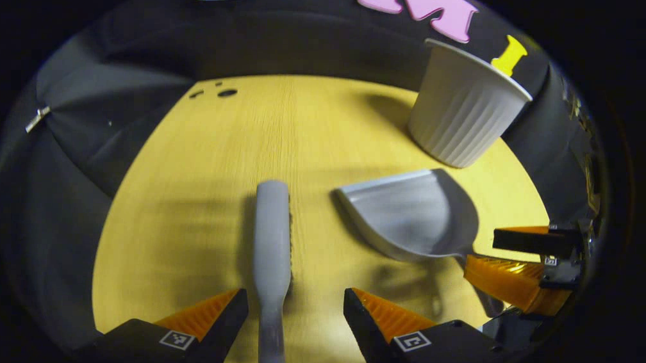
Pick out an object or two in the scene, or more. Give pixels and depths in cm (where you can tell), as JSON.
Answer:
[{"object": "yellow wooden table", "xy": [176, 210], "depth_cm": 18.7}, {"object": "bin", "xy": [464, 111]}, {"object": "grey small broom", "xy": [272, 249]}, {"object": "dustpan", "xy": [413, 214], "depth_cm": 23.2}]

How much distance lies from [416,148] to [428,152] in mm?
23

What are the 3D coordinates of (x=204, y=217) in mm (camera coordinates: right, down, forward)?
(-125, 41, 187)

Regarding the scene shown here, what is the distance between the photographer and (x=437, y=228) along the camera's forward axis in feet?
0.73

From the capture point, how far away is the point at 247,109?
0.32 m

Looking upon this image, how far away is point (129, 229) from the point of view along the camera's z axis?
160 mm

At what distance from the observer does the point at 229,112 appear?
0.999 feet

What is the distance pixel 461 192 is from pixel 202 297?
13.42 inches

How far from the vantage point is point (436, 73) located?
228 mm

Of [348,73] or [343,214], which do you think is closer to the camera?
[343,214]

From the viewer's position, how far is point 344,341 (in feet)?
0.42

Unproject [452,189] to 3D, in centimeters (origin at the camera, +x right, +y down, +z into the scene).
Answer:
(18.7, 0.8, 25.2)

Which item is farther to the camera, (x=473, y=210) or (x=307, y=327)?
(x=473, y=210)

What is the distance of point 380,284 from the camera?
171 millimetres

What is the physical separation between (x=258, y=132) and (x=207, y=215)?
152 millimetres

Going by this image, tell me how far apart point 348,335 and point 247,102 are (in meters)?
0.41

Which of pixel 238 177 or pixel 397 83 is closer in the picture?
pixel 238 177

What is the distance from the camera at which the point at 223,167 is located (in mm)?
227
